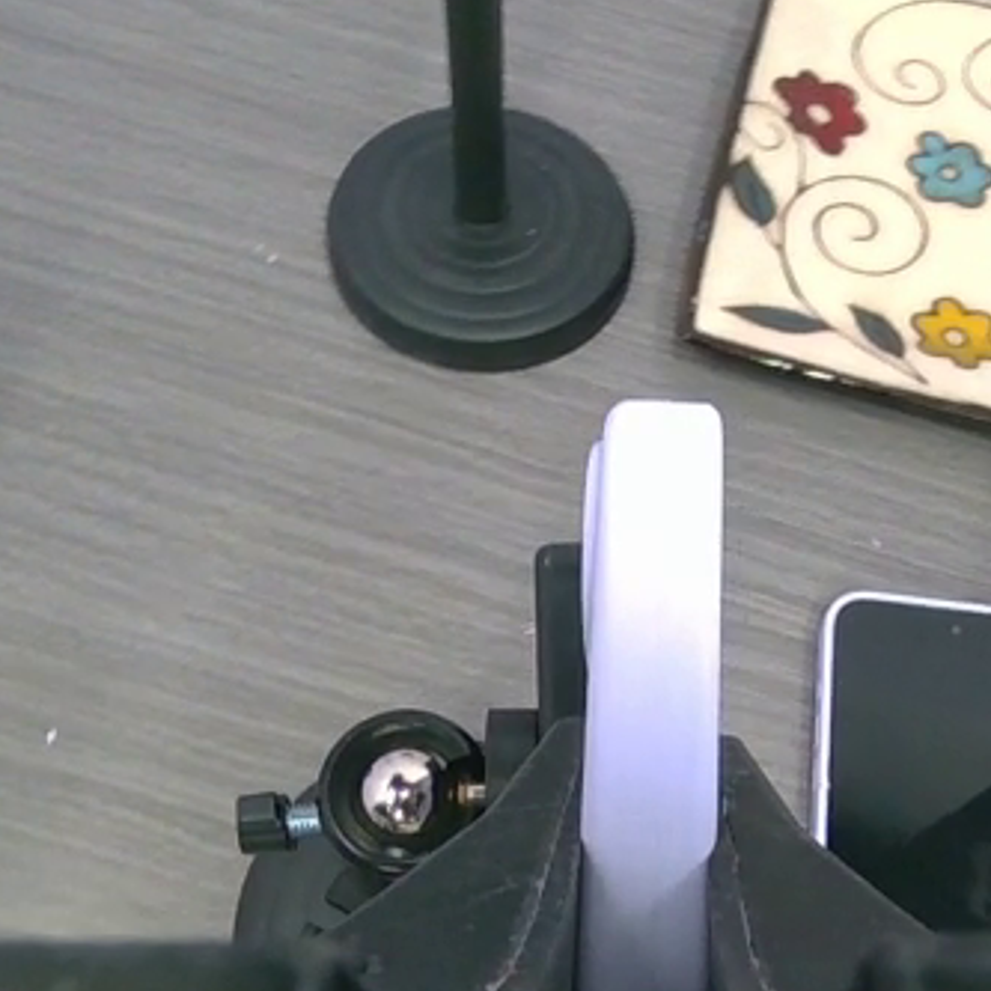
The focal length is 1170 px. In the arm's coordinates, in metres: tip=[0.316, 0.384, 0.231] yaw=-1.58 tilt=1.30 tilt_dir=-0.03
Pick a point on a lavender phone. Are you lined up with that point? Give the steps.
Lavender phone: pixel (656, 593)
Spot straight below the gripper: (646, 764)
Gap right in the picture ≈ -0.002 m
Gap up in the picture ≈ 0.001 m
Picture right, in the arm's axes = (cos(yaw), sin(yaw)) = (cos(-1.58), sin(-1.58)) = (-0.009, -1.000)
Picture up, in the arm's axes = (-sin(yaw), cos(yaw)) = (1.000, -0.009)
Move = gap right * picture right + gap up * picture up = -0.002 * (-0.009, -1.000) + 0.001 * (1.000, -0.009) = (0.001, 0.002) m
Goal = tip + move = (0.316, 0.384) + (0.001, 0.002) = (0.317, 0.386) m
Length of the move = sqrt(0.001^2 + 0.002^2) = 0.002 m
Lined up (within 0.02 m)? 0.002 < 0.02, so yes
